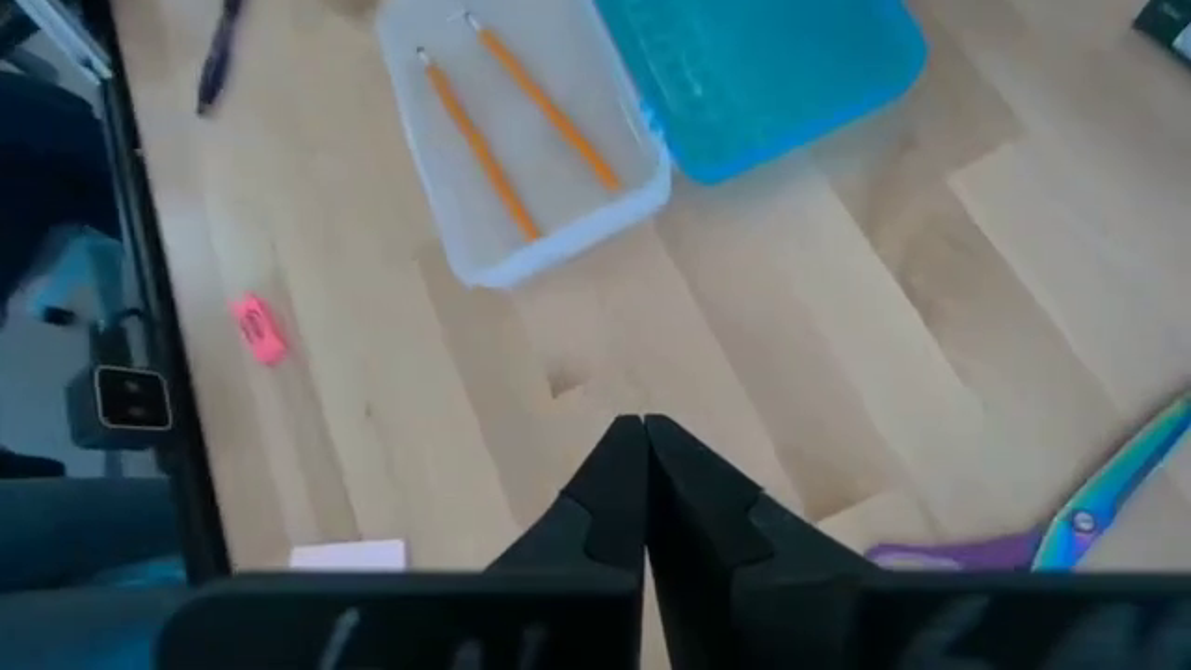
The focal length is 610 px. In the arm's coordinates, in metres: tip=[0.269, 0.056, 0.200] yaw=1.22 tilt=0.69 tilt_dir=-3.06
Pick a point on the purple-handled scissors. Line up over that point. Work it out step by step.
Purple-handled scissors: at (1089, 518)
Going straight down, the gripper lands at: (749, 471)
Gap right in the picture ≈ 0.135 m
Gap up in the picture ≈ -0.021 m
Picture right, in the arm's axes = (cos(yaw), sin(yaw)) = (cos(1.22), sin(1.22)) = (0.344, 0.939)
Picture up, in the arm's axes = (-sin(yaw), cos(yaw)) = (-0.939, 0.344)
Move = gap right × picture right + gap up × picture up = 0.135 × (0.344, 0.939) + (-0.021) × (-0.939, 0.344) = (0.066, 0.120) m
New position = tip + move = (0.269, 0.056) + (0.066, 0.120) = (0.335, 0.176) m
Distance to move = √(0.066² + 0.120²) = 0.137 m
Lined up before moving (within 0.02 m)? 0.137 ≥ 0.02, so no
